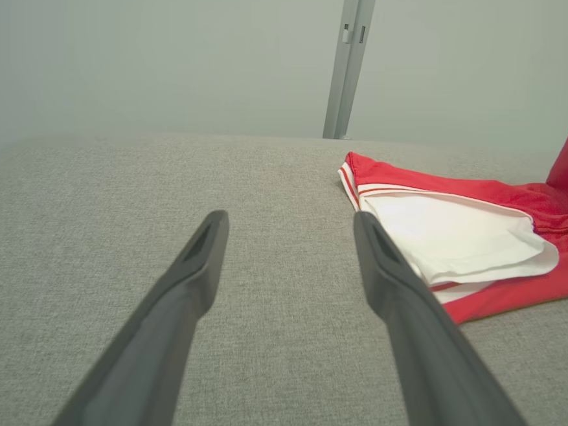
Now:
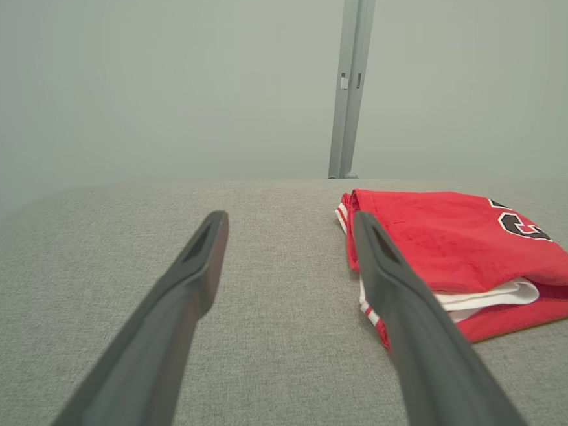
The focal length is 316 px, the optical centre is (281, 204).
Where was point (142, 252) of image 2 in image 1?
[121, 207]
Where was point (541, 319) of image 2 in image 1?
[555, 294]
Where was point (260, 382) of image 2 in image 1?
[257, 355]
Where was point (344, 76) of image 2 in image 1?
[347, 27]
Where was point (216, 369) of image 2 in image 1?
[207, 339]
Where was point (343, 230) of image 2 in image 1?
[346, 192]
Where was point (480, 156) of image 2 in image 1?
[478, 126]
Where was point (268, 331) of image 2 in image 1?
[265, 299]
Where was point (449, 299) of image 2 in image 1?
[462, 270]
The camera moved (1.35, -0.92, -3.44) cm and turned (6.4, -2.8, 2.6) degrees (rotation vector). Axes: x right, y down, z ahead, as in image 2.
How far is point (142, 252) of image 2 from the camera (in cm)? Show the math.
Same point in image 1: (121, 207)
Lens distortion: small
Corrected for the turn = (121, 207) rotated by (-6.4, 2.8, -2.6) degrees = (140, 249)
Disparity in y = 249 - 252 = -3 px, too small to triangulate
Estimated depth ~ 33.1 cm
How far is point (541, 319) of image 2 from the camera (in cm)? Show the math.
Same point in image 1: (555, 294)
Lens distortion: too large to triangulate
Estimated depth ~ 25.6 cm
